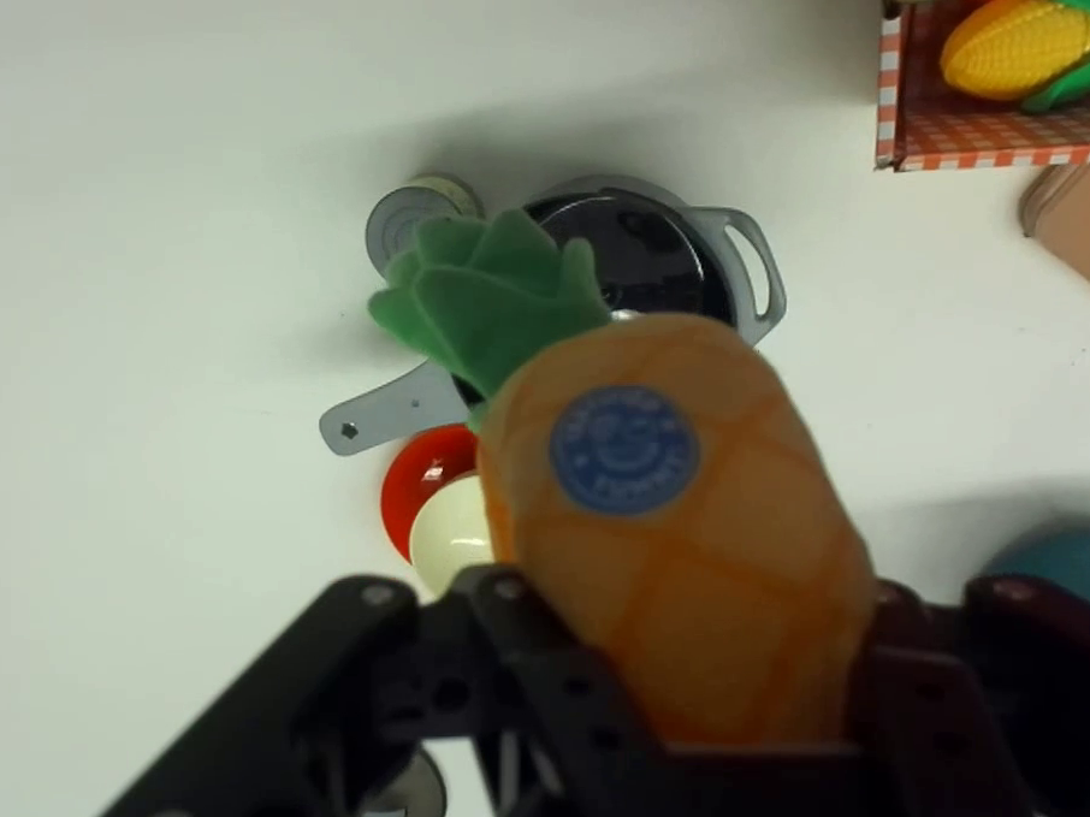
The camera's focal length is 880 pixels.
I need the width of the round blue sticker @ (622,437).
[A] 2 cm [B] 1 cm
A

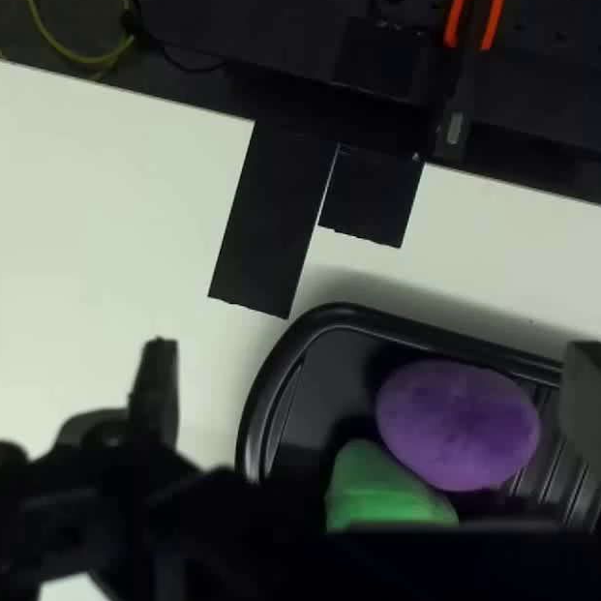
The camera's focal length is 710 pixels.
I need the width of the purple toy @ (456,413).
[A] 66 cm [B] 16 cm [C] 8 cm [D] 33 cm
C

